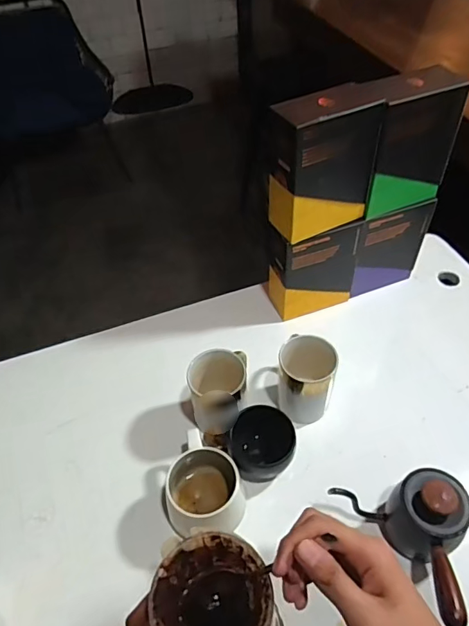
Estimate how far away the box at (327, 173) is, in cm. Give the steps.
Edge pixels: (327, 89), (326, 232)
Actual span ≈ 17.7 cm
Span in the image = √((327 − 326)² + (232 − 89)²) = 143 px
Focal length ≈ 480 px
Depth = focal length × actual span / span in the image = 480 × 17.7 / 143 = 59.4 cm
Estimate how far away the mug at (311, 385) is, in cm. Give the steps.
Edge pixels: (308, 335), (306, 424)
Actual span ≈ 11.5 cm
Span in the image = √((308 − 306)² + (424 − 335)²) = 89 px
Depth = focal length × actual span / span in the image = 480 × 11.5 / 89 = 62.0 cm
